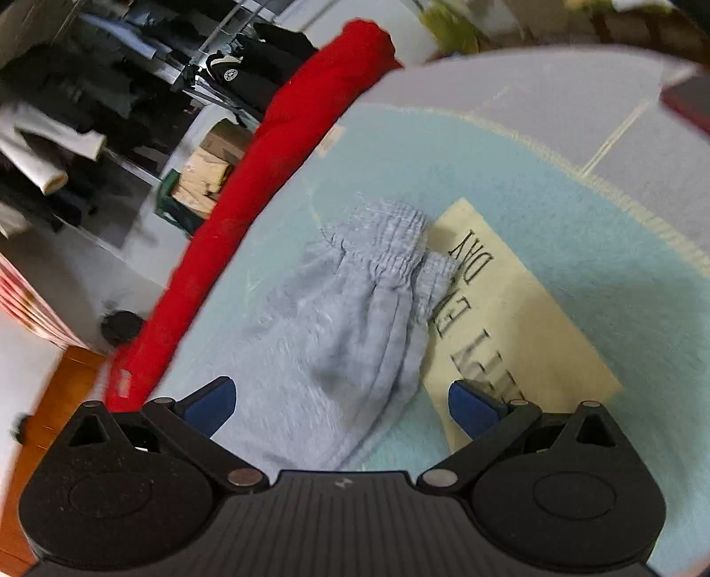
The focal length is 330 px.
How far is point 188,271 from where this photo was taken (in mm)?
846

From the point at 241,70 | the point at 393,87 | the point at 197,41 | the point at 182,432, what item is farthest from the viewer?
the point at 197,41

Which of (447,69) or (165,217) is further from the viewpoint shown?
(165,217)

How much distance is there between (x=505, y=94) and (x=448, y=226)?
0.563 feet

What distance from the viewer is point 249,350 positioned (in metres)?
0.328

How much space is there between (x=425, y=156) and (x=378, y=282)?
18.3cm

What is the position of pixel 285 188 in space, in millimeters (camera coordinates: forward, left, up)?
(730, 134, 267)

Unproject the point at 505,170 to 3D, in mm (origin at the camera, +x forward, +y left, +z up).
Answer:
(204, -114, 95)

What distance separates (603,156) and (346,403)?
22.3 centimetres

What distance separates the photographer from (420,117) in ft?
1.170

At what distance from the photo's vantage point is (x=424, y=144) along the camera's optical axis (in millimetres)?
314

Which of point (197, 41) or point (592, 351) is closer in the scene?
point (592, 351)

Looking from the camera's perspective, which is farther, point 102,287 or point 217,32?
point 102,287

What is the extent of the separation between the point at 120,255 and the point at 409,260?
10.746 ft

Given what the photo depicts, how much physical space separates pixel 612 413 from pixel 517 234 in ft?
0.381

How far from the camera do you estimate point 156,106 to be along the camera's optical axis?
197.0 centimetres

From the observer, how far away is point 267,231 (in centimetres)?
64.4

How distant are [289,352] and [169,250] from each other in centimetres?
291.8

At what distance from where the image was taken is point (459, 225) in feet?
0.707

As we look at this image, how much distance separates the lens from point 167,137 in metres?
2.186

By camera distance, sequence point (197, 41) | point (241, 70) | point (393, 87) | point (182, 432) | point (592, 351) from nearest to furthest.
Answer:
point (182, 432) < point (592, 351) < point (393, 87) < point (241, 70) < point (197, 41)

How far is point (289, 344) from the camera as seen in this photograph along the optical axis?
26.9cm

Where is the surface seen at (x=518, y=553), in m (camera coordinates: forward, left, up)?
(0.042, -0.032, -0.046)
